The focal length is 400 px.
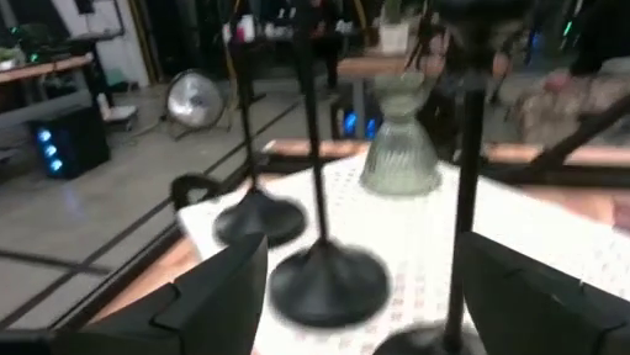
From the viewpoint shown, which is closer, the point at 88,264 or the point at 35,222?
the point at 88,264

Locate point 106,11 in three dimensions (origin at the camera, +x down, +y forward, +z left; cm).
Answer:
(-177.7, 434.0, 223.0)

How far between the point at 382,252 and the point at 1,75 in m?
3.509

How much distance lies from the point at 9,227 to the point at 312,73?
305.5 centimetres

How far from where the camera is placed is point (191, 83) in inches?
135.27

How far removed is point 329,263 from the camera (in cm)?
21.8

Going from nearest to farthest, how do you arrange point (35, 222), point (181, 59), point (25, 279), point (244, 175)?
point (244, 175)
point (25, 279)
point (35, 222)
point (181, 59)

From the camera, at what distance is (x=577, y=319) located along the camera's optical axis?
0.060 m

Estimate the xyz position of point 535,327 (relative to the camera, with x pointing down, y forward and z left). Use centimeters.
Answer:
(2.7, 7.0, -4.0)

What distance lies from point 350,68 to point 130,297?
5.307 feet

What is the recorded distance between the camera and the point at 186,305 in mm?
66

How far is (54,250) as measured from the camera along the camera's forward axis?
2.226m

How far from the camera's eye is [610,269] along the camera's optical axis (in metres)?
0.228

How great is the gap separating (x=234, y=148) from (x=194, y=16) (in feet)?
8.559

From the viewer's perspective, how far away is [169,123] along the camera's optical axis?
4397mm

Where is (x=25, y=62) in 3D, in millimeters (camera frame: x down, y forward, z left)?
(-898, 3165, 2256)

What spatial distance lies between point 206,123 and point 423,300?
3.561m

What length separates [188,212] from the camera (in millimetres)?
340

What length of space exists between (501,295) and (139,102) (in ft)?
18.314

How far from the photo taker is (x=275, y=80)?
5.008 meters

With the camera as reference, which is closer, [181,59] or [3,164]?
[3,164]

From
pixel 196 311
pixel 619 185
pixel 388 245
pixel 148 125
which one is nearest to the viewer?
pixel 196 311
